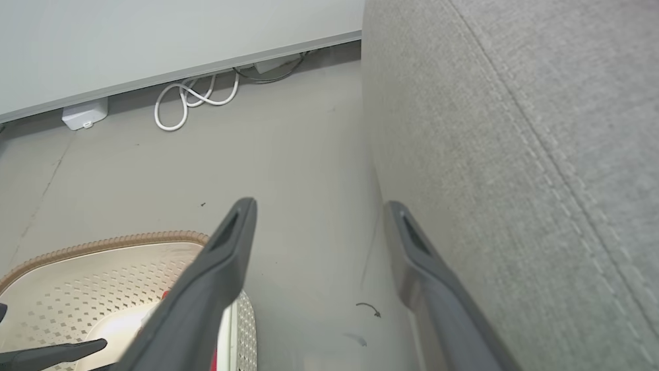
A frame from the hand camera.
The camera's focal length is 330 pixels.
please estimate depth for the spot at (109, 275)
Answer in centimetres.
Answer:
37.5 cm
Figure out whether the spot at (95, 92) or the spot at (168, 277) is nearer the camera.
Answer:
the spot at (168, 277)
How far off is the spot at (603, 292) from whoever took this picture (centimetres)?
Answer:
9.8 cm
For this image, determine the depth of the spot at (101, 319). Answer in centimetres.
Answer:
42.5 cm
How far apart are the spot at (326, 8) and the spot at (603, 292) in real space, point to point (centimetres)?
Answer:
64.3 cm
